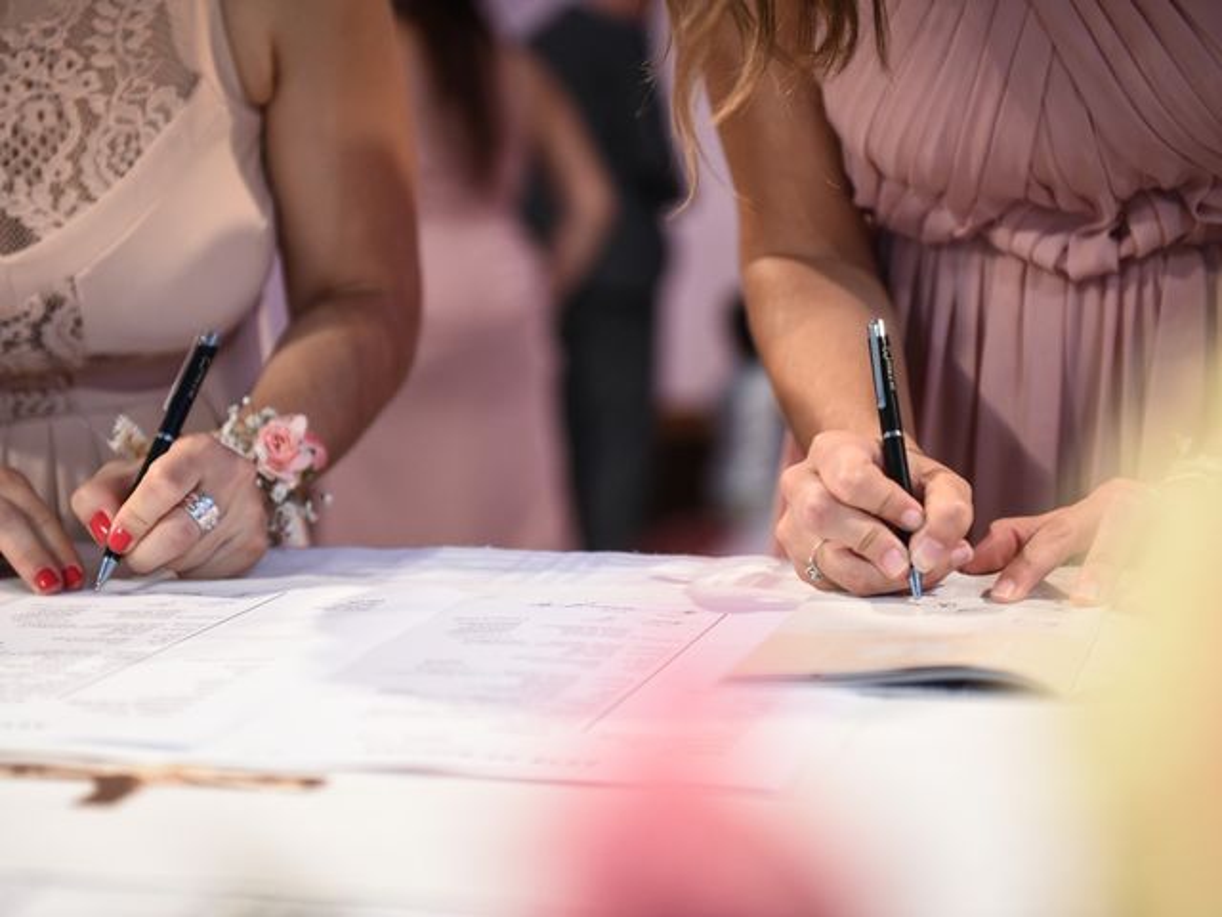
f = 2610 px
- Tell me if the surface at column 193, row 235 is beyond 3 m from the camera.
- no
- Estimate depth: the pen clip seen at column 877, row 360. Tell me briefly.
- Estimated at 1.22 m.
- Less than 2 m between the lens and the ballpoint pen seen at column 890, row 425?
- yes
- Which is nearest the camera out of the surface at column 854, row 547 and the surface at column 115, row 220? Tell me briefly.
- That would be the surface at column 854, row 547.
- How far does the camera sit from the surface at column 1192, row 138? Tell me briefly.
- 1.28 m.
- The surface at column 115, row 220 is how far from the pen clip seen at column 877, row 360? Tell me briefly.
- 0.46 m
